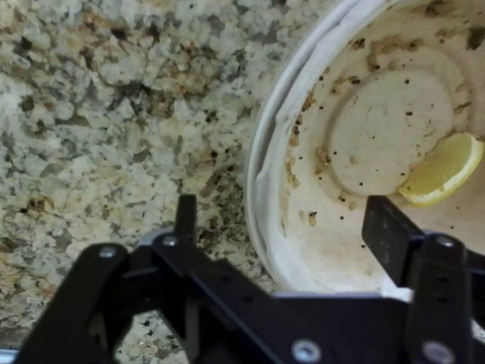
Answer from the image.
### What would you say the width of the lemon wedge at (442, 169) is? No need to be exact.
3 cm

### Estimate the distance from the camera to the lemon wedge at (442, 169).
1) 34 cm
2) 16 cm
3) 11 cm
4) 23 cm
4

